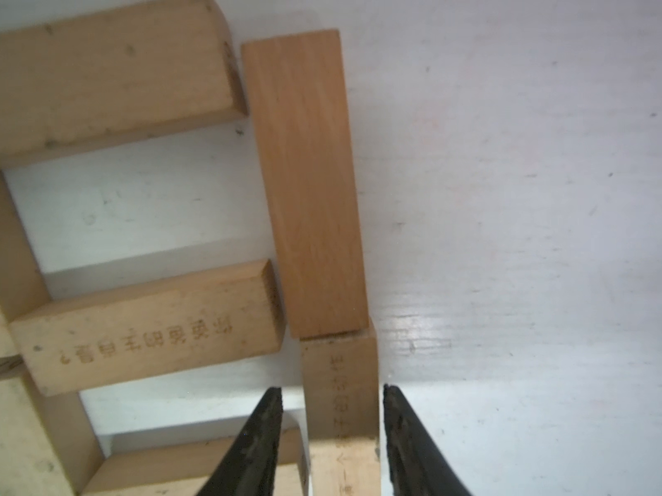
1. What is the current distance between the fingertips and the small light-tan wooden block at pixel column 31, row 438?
9.8 centimetres
